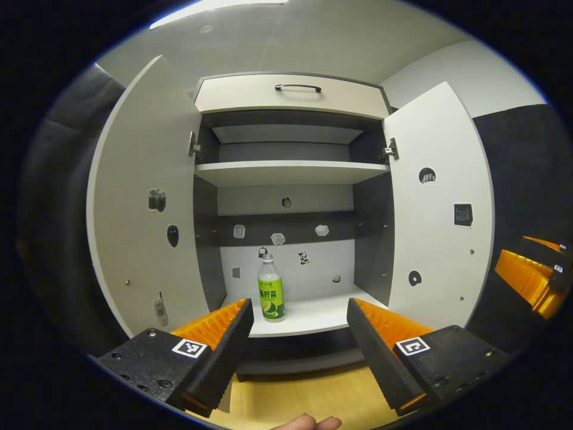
In this image, the depth of the point at (300, 233) is roughly 64.0 centimeters.
The camera depth at the point at (230, 309) is 12.7 centimeters.
The camera is separated from the point at (274, 349) by 48.9 centimeters.
Going straight from the point at (230, 309) to the point at (281, 262) covers 51.7 centimeters.
